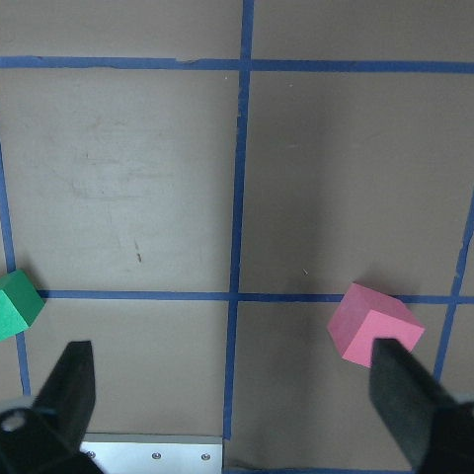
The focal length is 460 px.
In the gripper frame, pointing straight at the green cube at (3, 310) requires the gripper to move down.
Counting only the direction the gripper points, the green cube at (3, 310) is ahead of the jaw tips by 27.3 centimeters.
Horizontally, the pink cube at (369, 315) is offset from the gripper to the right.
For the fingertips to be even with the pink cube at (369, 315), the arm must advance 27.2 centimeters.
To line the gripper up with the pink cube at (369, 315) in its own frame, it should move 14.6 centimeters to the right and 9.5 centimeters down.
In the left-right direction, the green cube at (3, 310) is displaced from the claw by 20.8 centimeters to the left.
